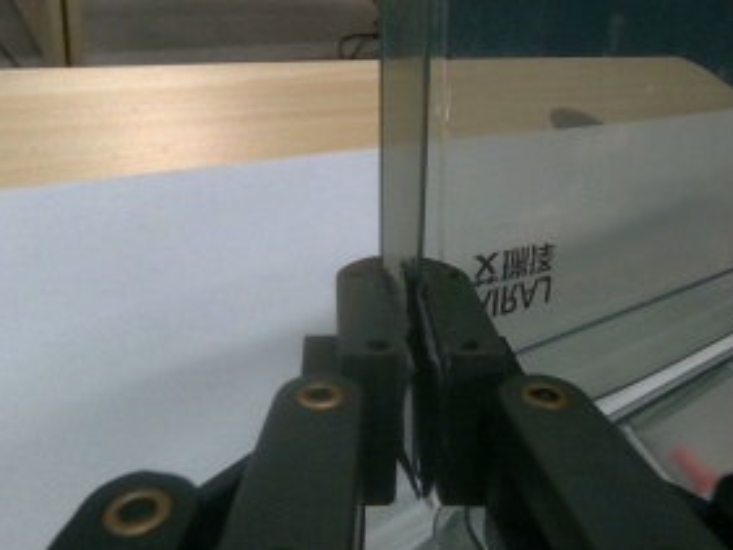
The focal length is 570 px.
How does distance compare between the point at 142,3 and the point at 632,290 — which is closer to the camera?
the point at 632,290

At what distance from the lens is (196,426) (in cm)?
13.8

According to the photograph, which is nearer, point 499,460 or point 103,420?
point 499,460

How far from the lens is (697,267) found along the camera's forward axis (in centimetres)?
19.3

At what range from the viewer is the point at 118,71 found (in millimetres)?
259

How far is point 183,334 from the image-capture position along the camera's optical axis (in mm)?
153

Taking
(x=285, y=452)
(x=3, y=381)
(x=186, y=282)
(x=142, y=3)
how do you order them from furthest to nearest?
1. (x=142, y=3)
2. (x=186, y=282)
3. (x=3, y=381)
4. (x=285, y=452)

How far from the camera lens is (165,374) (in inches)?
5.67

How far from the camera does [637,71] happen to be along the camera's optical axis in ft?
0.55

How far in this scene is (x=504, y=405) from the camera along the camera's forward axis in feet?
0.23

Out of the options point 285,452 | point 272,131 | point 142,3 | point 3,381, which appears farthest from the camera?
point 142,3

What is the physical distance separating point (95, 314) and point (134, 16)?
1660 mm

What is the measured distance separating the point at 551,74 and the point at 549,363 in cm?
8.2

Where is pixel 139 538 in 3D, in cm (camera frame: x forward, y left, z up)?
(5.3, 2.2, -2.5)

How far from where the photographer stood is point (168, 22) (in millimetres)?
1568

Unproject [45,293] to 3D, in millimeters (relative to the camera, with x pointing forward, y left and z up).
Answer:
(148, 87, -5)

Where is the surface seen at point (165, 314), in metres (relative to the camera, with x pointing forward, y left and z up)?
(0.156, 0.056, -0.011)

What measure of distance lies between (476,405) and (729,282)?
16.5cm

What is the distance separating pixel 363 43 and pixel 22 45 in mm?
1048

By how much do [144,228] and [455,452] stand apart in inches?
5.14

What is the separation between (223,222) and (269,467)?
136 millimetres

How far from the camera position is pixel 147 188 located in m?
0.19

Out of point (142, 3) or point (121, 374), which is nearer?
point (121, 374)
